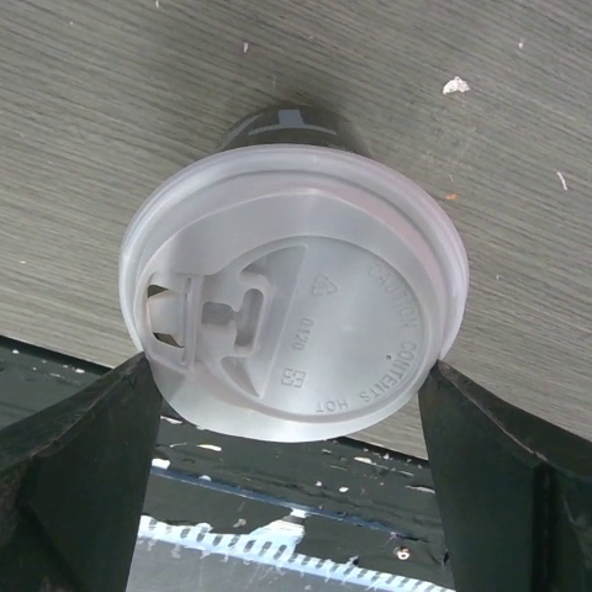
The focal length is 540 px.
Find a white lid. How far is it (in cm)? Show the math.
Position in the image: (295, 259)
Edge pixels: (120, 292), (466, 292)
Size in the image = 466 − 120 = 346 px
Actual size ≈ 8.5 cm
Distance = focal length × actual size ÷ size in the image = 540 × 8.5 ÷ 346 = 13.3 cm
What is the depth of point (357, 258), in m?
0.120
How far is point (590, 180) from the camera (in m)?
0.231
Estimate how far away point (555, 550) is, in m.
0.071
